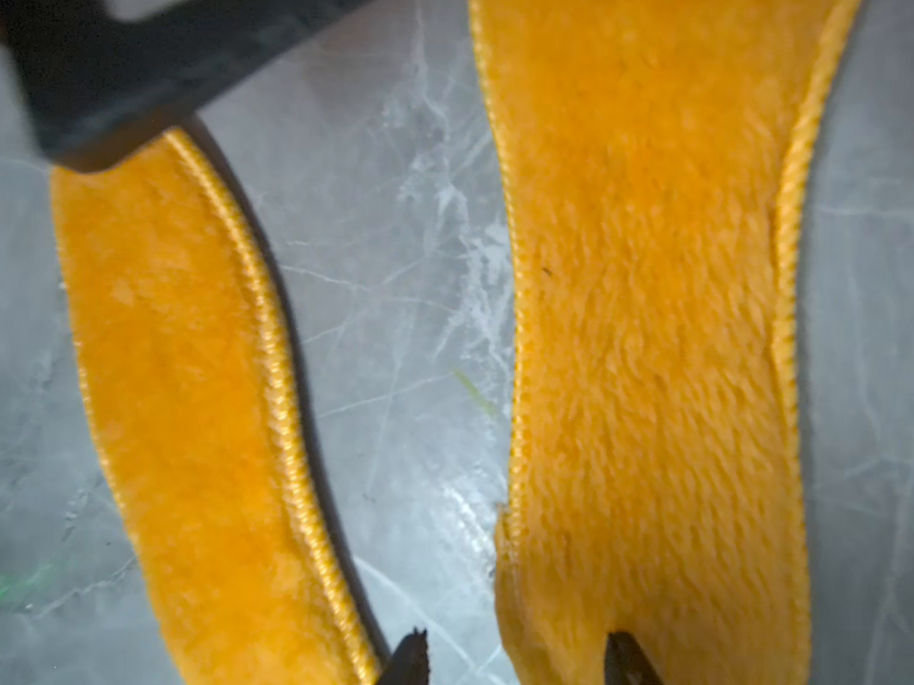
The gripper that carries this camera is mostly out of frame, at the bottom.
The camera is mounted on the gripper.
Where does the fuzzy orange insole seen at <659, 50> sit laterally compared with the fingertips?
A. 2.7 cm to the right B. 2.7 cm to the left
A
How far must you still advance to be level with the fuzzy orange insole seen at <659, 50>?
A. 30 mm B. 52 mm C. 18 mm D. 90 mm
B
